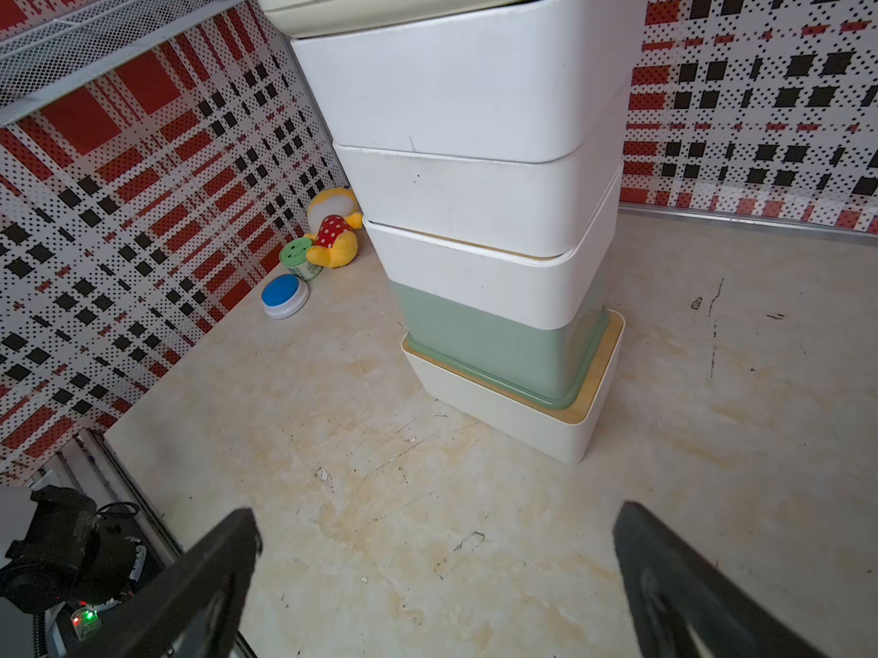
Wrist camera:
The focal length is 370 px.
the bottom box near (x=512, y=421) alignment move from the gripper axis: 8.6 centimetres to the right, then 16.9 centimetres down
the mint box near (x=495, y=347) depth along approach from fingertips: 21.6 centimetres
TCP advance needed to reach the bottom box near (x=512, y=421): 24.0 centimetres
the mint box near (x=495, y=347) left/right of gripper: right
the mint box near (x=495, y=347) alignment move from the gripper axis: 5.7 centimetres to the right, then 7.2 centimetres down
